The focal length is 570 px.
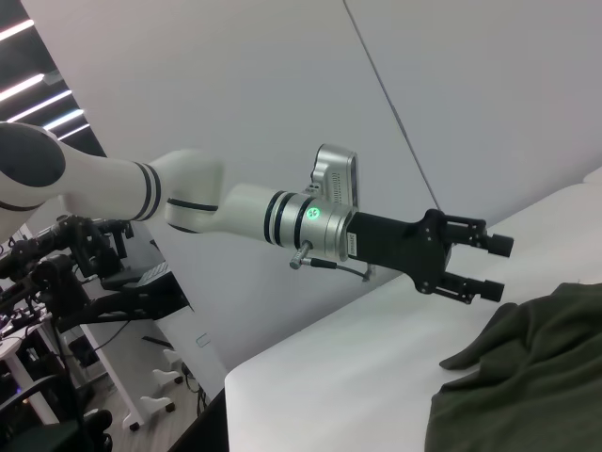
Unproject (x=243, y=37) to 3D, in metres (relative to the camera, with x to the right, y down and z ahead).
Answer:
(-0.089, -0.265, 0.798)

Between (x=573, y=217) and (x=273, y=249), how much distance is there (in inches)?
15.99

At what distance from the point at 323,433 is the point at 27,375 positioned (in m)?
3.454

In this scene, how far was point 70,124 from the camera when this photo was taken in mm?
5235

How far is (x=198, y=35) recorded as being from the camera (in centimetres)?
78.9

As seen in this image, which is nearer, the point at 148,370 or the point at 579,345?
the point at 579,345

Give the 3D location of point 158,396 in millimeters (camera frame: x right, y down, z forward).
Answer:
(-826, 943, 3197)

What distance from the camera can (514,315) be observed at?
1.636 feet

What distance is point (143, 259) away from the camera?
2137 millimetres

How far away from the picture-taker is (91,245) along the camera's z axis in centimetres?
179.6

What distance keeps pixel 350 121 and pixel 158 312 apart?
1.036m

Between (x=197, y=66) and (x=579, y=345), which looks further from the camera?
(x=197, y=66)

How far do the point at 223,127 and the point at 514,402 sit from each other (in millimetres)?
546

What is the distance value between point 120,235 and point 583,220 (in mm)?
1637

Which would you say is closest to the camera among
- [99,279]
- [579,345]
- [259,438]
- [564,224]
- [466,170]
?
[579,345]

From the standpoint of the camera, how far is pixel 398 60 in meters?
0.839

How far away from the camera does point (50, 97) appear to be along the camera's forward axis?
518.5 centimetres

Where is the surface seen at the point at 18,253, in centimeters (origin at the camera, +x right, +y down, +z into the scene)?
(-78.6, 7.1, 156.9)

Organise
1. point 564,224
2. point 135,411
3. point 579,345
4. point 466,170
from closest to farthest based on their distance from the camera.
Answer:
point 579,345 < point 564,224 < point 466,170 < point 135,411

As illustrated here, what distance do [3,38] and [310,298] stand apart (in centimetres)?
444.0

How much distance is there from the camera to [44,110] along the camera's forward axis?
17.025ft

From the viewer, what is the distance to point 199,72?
0.795 meters

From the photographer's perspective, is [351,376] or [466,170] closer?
[351,376]
